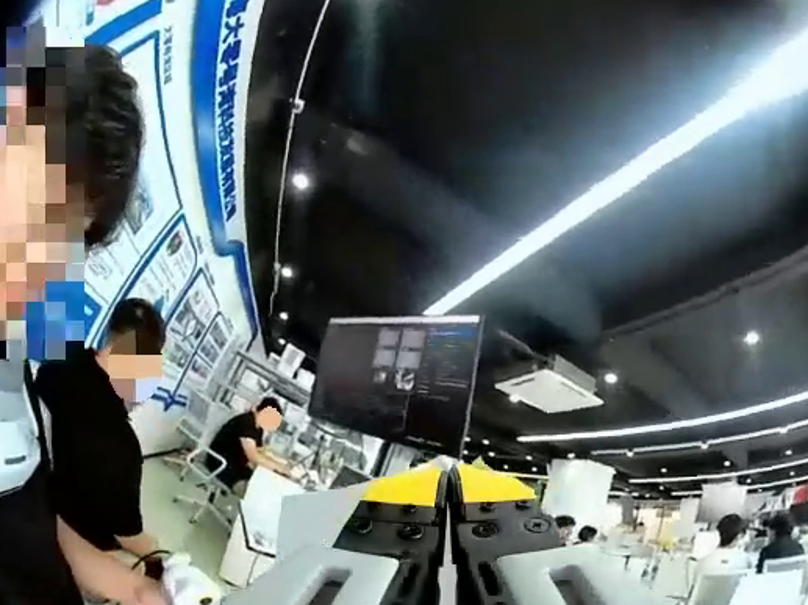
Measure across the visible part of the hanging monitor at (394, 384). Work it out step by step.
True size ≈ 34.8 cm
Edge pixels: (383, 438), (409, 317)
Size in pixels = √((409 - 383)² + (438 - 317)²) = 124 px
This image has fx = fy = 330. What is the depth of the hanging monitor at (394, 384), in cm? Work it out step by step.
Depth = focal length · true size / size in pixels = 330 · 34.8 / 124 = 92.6 cm
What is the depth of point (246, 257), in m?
3.01
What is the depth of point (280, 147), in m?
2.15
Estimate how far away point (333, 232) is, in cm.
296.5
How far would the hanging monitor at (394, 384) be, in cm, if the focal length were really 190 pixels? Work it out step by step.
Depth = focal length · true size / size in pixels = 190 · 34.8 / 124 = 53.3 cm
